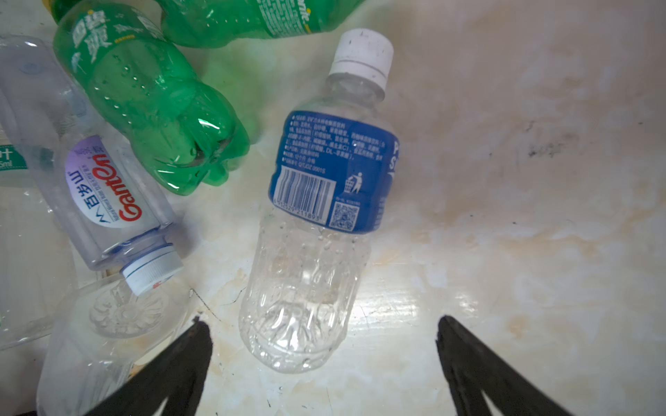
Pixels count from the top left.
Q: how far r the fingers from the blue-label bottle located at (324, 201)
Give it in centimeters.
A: 5.0
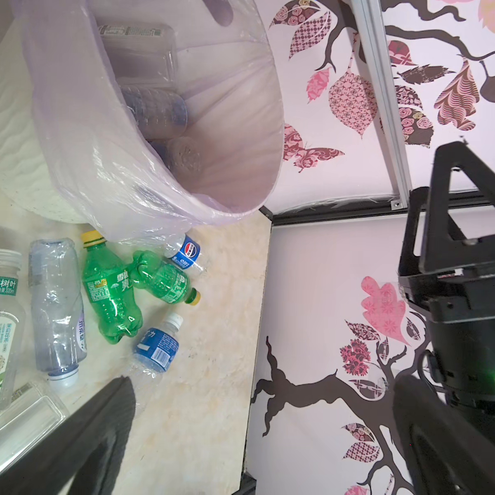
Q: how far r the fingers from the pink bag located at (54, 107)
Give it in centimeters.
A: 21.3
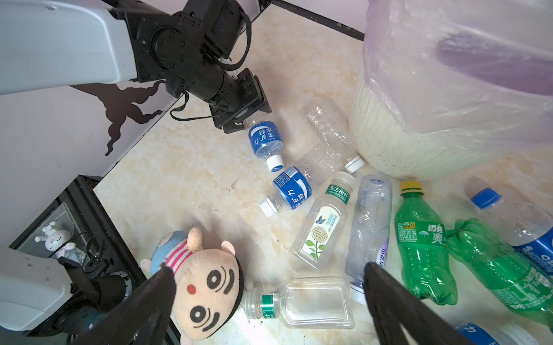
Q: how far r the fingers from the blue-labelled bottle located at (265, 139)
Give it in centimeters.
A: 29.1
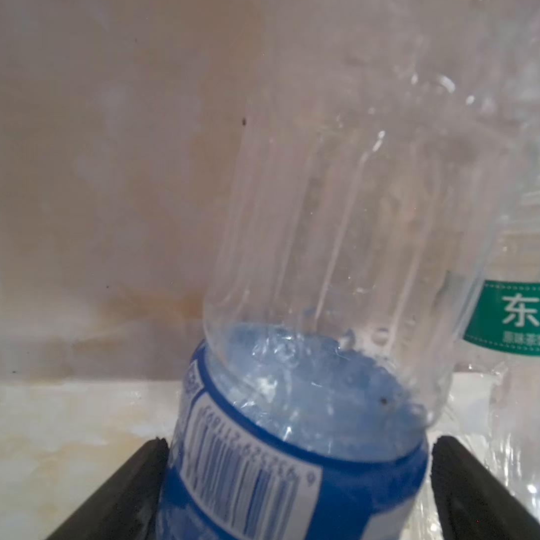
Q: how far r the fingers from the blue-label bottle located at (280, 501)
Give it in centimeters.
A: 3.7
